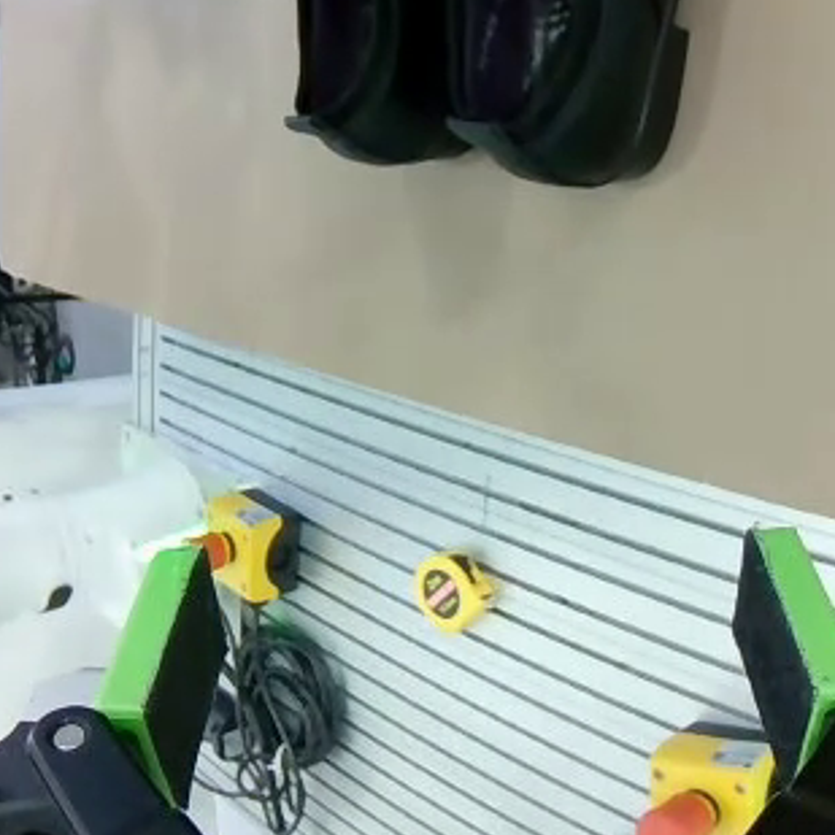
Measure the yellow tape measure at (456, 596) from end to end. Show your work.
True span ≈ 6.0 cm
Endpoints: (430, 558), (474, 623)
Span in the image = √((474 − 430)² + (623 − 558)²) = 78 px
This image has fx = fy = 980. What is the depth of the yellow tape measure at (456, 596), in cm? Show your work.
Distance from the camera = focal length × true span / span in the image = 980 × 6.0 / 78 = 75.4 cm
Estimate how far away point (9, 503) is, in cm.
85.6
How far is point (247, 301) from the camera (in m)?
0.66
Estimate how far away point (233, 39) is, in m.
0.65
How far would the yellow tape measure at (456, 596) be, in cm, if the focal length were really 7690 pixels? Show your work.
Distance from the camera = focal length × true span / span in the image = 7690 × 6.0 / 78 = 591.5 cm
